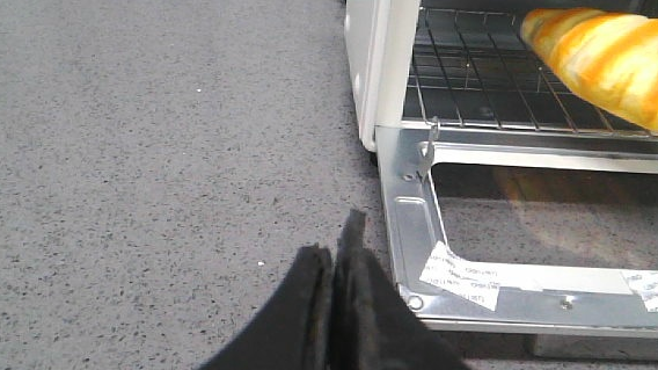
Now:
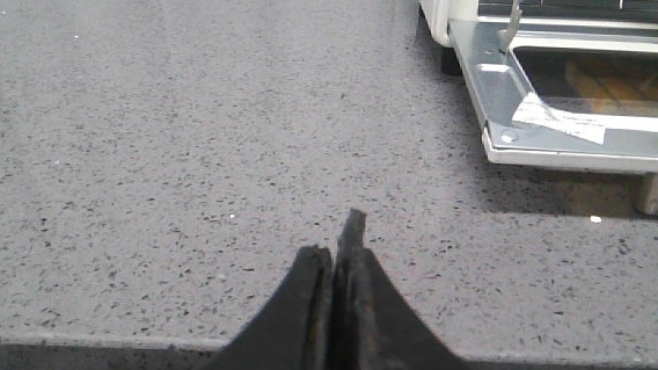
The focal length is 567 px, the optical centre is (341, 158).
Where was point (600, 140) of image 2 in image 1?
[493, 306]
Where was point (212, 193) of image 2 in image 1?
[146, 348]
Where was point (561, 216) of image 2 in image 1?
hidden
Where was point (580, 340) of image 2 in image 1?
out of view
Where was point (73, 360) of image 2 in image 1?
out of view
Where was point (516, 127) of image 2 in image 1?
[422, 291]
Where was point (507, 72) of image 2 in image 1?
[422, 207]
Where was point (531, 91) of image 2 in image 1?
[440, 237]
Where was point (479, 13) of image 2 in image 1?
[403, 117]
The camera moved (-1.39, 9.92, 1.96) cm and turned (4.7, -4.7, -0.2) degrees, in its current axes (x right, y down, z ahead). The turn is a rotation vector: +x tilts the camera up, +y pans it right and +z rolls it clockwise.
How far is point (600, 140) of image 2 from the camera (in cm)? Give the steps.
Same point in image 1: (493, 306)
Lens distortion: small
Corrected for the turn = (493, 306) rotated by (-4.7, 4.7, 0.2) degrees = (548, 362)
Disparity in y = 362 - 140 = 222 px
Pixels from centre = 362 - 158 = 204 px
Depth = (focal length * move down - pixels from centre * move ahead) / disparity = (567 * 9.92 - 204 * 1.96) / 222 = (5624.64 - 399.84) / 222 = 5224.8 / 222 = 23.5 cm
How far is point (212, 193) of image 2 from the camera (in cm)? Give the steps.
Same point in image 1: (146, 348)
Lens distortion: small
Corrected for the turn = (146, 348) rotated by (-4.7, 4.7, 0.2) degrees = (191, 395)
Disparity in y = 395 - 193 = 202 px
Pixels from centre = 395 - 158 = 237 px
Depth = (focal length * move down - pixels from centre * move ahead) / disparity = (567 * 9.92 - 237 * 1.96) / 202 = (5624.64 - 464.52) / 202 = 5160.12 / 202 = 25.5 cm
